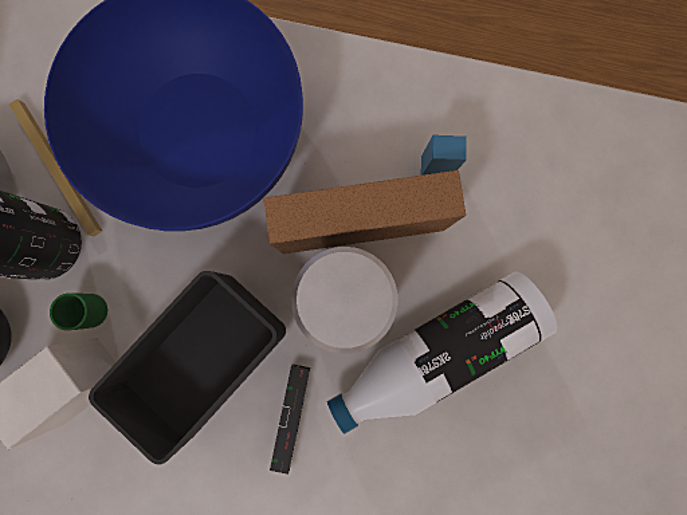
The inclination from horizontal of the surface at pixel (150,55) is 38°.
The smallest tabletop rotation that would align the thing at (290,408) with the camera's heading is 9°.
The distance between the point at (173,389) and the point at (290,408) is 4 inches.
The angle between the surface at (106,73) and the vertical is 42°.
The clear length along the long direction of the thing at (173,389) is 5 inches.
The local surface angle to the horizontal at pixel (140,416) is 90°.
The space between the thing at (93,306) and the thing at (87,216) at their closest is 2 inches.
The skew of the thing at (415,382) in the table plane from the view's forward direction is 58°.
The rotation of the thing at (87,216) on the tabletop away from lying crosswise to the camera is 57°.
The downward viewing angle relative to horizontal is 85°.
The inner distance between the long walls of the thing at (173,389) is 3 inches.
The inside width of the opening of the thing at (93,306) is 1 inch.
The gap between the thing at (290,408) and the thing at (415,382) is 1 inch.
